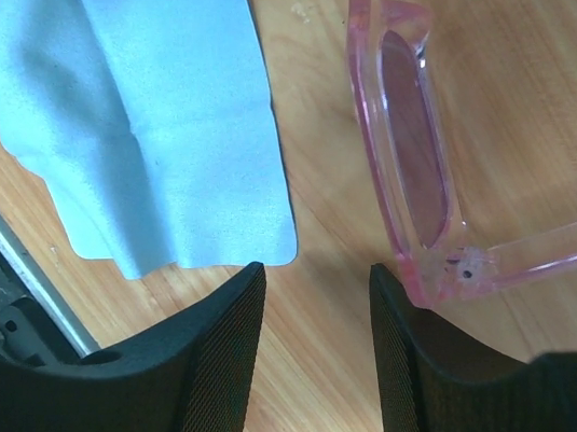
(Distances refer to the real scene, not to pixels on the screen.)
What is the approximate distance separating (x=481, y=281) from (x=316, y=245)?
5.5 centimetres

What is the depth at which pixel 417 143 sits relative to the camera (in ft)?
0.416

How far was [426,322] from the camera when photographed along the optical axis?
3.66 inches

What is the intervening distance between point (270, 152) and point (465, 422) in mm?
116

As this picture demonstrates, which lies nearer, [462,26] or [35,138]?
[462,26]

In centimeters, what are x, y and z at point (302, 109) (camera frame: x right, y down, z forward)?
(0.5, -3.3, 14.2)

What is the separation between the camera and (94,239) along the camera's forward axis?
0.210 m

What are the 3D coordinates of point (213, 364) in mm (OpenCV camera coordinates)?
(-14, 27, 87)

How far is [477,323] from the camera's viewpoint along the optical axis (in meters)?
0.141

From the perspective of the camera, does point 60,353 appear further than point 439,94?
Yes

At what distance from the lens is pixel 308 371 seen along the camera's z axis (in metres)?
0.183

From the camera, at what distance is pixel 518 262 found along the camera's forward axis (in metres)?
0.128

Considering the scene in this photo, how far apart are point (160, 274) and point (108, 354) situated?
124 millimetres

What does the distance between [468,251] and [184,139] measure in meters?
0.103

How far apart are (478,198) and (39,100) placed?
5.88 inches

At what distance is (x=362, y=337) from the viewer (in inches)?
6.47

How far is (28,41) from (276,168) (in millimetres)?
92

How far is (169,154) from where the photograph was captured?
0.173 m

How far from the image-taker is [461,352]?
0.076 m

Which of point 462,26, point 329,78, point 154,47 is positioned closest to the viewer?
point 462,26

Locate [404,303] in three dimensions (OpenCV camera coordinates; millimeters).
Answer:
(27, 20, 106)

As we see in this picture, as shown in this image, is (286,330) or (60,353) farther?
(60,353)

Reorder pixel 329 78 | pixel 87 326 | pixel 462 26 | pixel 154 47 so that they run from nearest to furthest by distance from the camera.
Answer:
pixel 462 26, pixel 329 78, pixel 154 47, pixel 87 326
